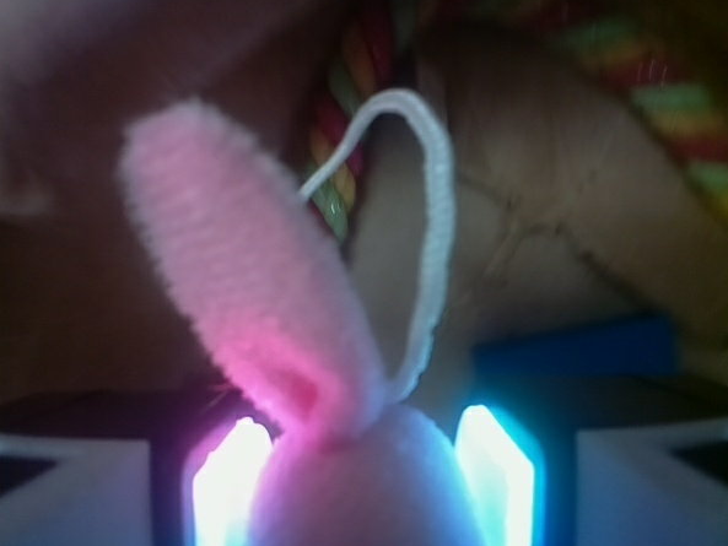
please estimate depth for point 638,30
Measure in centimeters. 12.7 cm
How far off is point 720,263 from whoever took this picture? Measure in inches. 5.4 in
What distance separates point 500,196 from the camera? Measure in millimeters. 151 mm
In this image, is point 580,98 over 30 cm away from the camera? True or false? false
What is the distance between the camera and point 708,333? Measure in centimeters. 13.8 cm
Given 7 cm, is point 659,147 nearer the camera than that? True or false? false
